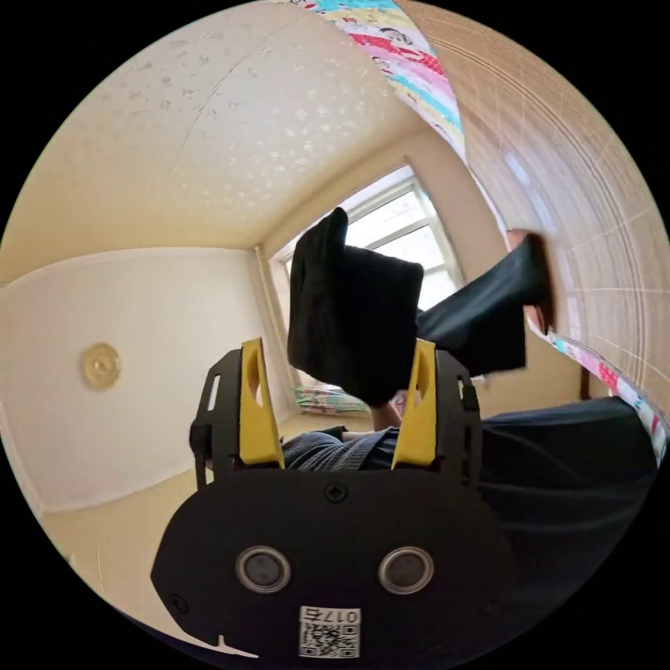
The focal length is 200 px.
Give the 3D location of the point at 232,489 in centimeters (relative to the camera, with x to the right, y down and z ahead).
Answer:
(-3.0, 4.2, 4.2)

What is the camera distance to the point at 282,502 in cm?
4.1

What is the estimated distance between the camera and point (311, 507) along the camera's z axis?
4.0 centimetres

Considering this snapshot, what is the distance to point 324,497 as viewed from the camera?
4.3 cm

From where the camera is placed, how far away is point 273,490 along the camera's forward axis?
0.044 metres

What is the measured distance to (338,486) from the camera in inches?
1.79

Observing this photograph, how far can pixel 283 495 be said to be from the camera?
0.140 feet

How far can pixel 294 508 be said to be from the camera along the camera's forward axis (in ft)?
0.131

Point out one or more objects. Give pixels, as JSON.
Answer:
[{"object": "pants", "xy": [352, 313]}, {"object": "cartoon sheet", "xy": [412, 67]}, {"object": "window", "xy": [398, 236]}, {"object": "wooden floor", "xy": [593, 222]}]

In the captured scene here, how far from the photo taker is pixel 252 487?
44mm
